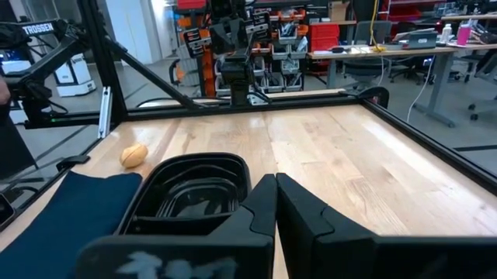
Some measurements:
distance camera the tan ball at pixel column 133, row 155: about 48.4 centimeters
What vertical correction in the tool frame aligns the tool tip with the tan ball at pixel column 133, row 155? down: 14.2 centimeters
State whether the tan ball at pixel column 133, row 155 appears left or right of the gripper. left
